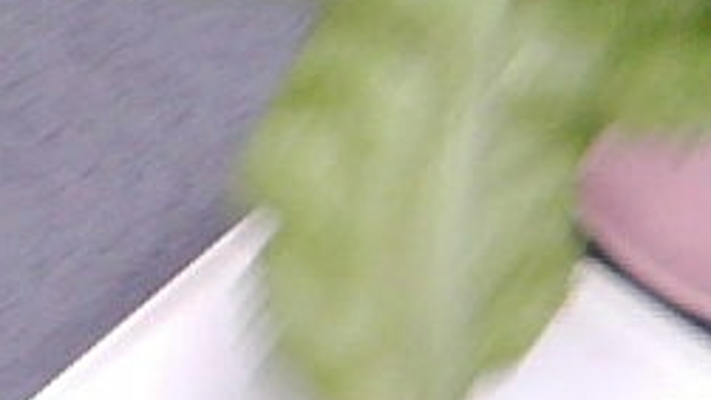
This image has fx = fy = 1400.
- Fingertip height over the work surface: 12.0 inches
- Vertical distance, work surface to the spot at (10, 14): 0.0 inches
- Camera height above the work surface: 16.5 inches
